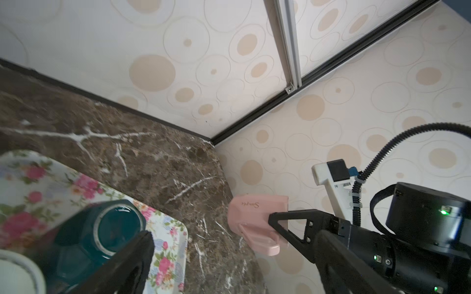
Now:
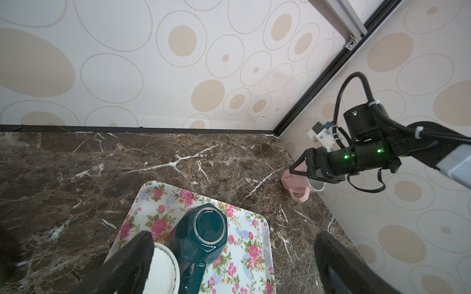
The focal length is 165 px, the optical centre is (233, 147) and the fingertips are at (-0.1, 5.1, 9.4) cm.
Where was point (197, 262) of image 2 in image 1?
[81, 283]
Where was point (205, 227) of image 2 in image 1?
[113, 232]
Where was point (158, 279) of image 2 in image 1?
out of view
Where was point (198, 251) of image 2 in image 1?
[91, 266]
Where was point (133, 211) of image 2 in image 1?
out of view
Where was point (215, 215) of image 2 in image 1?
[132, 216]
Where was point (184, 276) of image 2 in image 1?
out of view
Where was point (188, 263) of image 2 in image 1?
[66, 284]
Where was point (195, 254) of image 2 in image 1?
[83, 271]
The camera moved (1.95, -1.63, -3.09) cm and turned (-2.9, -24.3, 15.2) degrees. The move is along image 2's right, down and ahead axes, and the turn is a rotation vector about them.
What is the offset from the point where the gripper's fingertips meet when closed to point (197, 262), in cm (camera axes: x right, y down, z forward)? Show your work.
Match in image 1: (81, 283)
Lens distortion: small, but non-square pixels can throw off triangulation
Estimated depth: about 21.6 cm
Right of the camera: about -4.8 cm
Down from the camera: about 14.2 cm
From the fingertips = (right, down, depth) - fingertips = (-4.8, 14.2, 21.6) - (-0.1, 5.1, 9.4) = (-4.7, 9.1, 12.2) cm
Would closing now pinch that exact spot? no
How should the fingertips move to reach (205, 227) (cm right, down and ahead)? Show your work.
Match in image 1: (113, 232)
Lens distortion: small, but non-square pixels can throw off triangulation
Estimated depth: about 22.2 cm
Right of the camera: about -3.8 cm
Down from the camera: about 10.1 cm
From the fingertips = (right, down, depth) - fingertips = (-3.8, 10.1, 22.2) - (-0.1, 5.1, 9.4) = (-3.7, 5.0, 12.8) cm
Would closing now pinch that exact spot? no
